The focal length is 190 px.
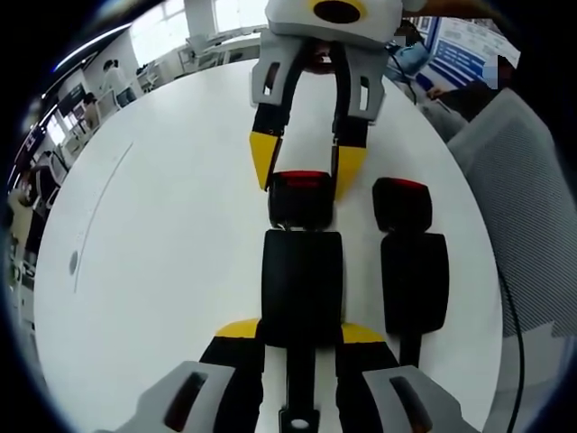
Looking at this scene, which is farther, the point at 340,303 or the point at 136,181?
the point at 136,181

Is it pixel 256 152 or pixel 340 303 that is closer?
pixel 340 303

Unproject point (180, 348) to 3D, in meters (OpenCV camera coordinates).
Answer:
(-0.098, 0.099, 0.116)

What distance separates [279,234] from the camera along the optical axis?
124 mm

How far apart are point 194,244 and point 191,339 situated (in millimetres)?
84

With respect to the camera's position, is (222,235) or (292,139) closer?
(222,235)

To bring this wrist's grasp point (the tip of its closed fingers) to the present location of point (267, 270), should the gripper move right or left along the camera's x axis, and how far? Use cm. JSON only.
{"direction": "left", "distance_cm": 2.2}

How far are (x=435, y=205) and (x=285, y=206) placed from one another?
0.552 feet

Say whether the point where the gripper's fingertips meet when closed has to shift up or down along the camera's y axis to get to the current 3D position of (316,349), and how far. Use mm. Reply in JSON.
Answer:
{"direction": "down", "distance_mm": 28}

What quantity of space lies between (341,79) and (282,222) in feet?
0.40

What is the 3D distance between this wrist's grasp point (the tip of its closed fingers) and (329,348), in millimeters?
35

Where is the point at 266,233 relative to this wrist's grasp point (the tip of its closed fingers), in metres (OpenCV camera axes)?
(-0.024, -0.057, 0.009)

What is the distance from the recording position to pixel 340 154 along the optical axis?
13.4cm

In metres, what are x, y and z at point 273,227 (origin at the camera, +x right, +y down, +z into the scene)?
(-0.019, -0.002, 0.155)

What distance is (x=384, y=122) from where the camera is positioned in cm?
23.6

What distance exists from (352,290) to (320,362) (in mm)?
61

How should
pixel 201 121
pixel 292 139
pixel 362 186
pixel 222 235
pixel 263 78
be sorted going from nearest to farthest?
pixel 263 78 → pixel 222 235 → pixel 362 186 → pixel 292 139 → pixel 201 121

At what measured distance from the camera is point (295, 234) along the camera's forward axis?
0.12 meters

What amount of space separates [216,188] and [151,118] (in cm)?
35.4

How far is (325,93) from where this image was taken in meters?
0.27

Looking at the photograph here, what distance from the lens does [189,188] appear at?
183 millimetres

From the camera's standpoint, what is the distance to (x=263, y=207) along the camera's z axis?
17.1cm

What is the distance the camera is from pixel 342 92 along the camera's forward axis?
11.3 cm

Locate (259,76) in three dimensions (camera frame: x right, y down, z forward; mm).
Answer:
(-28, -115, 105)

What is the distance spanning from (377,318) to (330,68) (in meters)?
0.22

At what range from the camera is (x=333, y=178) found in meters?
0.15

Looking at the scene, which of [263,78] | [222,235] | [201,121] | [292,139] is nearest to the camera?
[263,78]
